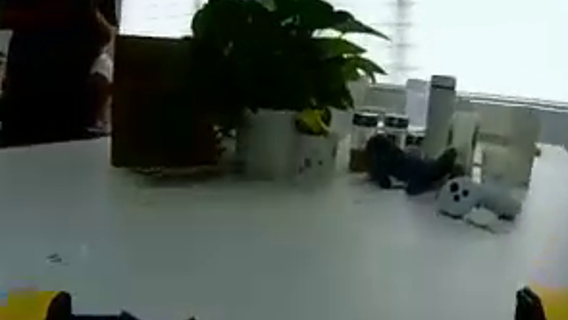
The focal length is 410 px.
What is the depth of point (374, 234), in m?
0.501
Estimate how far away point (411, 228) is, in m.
0.528
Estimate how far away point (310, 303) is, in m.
0.325
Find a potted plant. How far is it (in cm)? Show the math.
Position in the image: (278, 62)
Edges: (206, 4), (330, 117)
Apparent span = √((330 − 206)² + (117 − 4)²) = 168 px
Real span ≈ 32.3 cm
Distance = focal length × real span / apparent span = 410 × 32.3 / 168 = 78.8 cm
